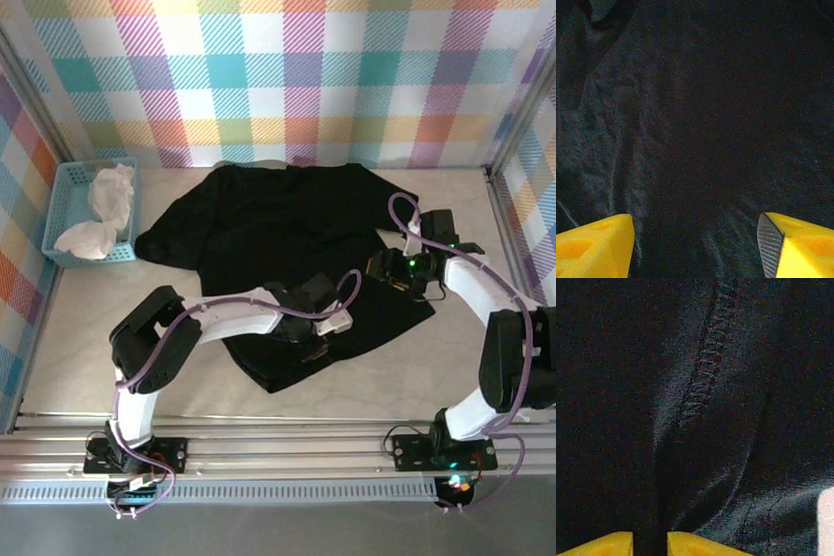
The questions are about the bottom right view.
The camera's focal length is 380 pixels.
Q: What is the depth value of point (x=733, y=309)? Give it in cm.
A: 9.5 cm
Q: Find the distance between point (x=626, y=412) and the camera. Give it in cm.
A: 9.2 cm
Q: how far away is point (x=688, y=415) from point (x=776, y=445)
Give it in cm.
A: 2.4 cm
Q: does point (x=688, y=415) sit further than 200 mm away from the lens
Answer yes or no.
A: No
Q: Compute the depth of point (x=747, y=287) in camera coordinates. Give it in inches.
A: 3.8 in
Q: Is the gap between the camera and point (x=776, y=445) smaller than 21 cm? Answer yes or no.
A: Yes
